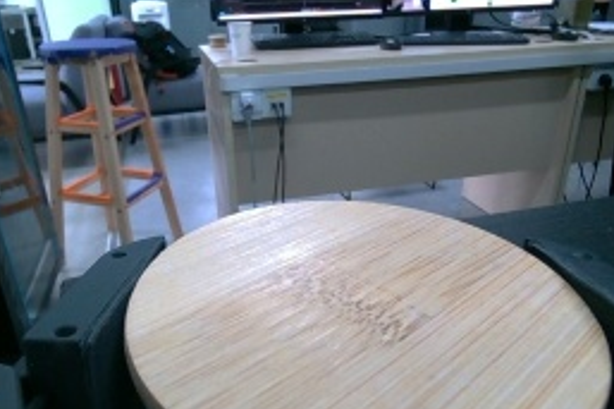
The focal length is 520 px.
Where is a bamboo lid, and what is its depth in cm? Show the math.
Position in the image: (364, 345)
Edge pixels: (130, 362), (610, 362)
Apparent span = 610 - 130 = 480 px
Actual span ≈ 6.5 cm
Depth = focal length · actual span / apparent span = 520 · 6.5 / 480 = 7.0 cm
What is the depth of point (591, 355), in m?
0.071
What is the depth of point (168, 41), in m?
3.336
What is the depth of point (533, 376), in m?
0.067
